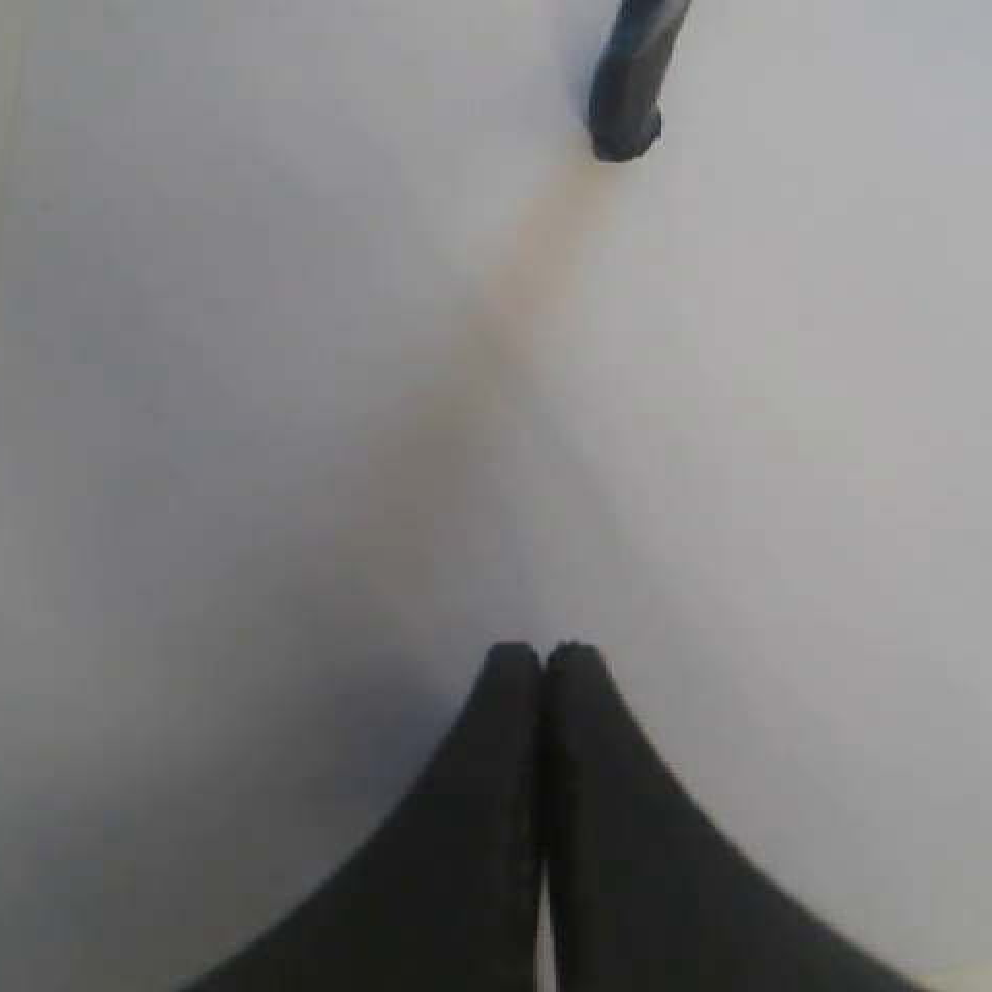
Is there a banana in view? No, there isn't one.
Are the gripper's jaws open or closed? The gripper's jaws are closed, with their tips together.
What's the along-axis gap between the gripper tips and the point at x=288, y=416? about 1.1 inches
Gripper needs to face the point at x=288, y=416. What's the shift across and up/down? 1.3 inches to the left, 1.1 inches up
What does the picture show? A dark two-fingered gripper is over a plain pale grey-white surface, with part of a dark, slim object at the top edge.
